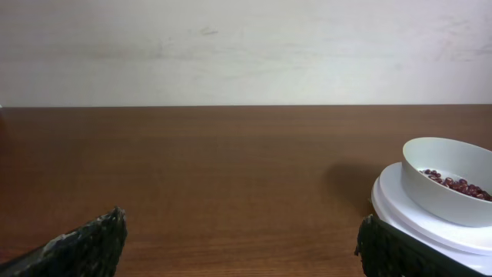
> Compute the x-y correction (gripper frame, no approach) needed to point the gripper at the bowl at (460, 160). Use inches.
10.9 in to the right, 3.6 in down
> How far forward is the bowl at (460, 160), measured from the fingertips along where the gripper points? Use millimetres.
204 mm
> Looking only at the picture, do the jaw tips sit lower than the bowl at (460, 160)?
yes
